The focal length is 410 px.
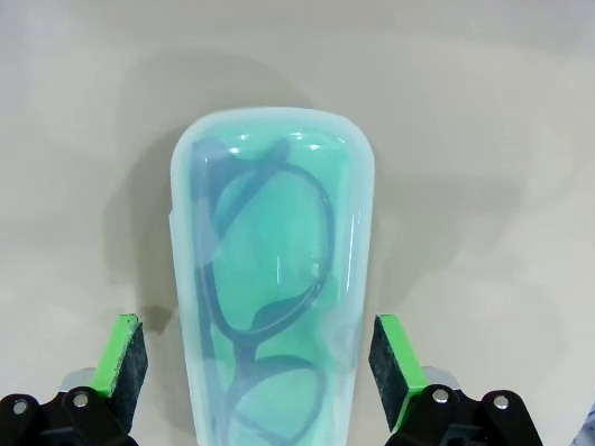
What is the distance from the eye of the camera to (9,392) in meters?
0.151

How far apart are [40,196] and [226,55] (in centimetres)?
8.4

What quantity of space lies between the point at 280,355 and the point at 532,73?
0.513 feet

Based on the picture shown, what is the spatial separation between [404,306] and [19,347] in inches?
6.78

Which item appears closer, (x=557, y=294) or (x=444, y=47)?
(x=444, y=47)

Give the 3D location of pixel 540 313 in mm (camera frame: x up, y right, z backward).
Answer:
(-49, 131, -188)

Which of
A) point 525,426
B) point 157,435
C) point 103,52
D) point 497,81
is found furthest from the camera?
point 157,435

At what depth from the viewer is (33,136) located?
0.399 ft

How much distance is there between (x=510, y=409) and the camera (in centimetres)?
8.8

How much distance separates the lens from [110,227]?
13.7 cm

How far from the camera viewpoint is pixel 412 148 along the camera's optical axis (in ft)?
0.483

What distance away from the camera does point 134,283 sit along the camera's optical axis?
145 millimetres

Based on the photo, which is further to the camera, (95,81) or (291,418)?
(291,418)

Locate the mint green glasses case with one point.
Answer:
(271, 281)

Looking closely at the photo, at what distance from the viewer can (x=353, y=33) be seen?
13.0 cm

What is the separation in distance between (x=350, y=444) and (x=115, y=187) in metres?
0.170

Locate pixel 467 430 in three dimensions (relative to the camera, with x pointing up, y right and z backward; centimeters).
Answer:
(-5.4, 4.4, -8.9)

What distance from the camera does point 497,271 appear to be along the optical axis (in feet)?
0.566
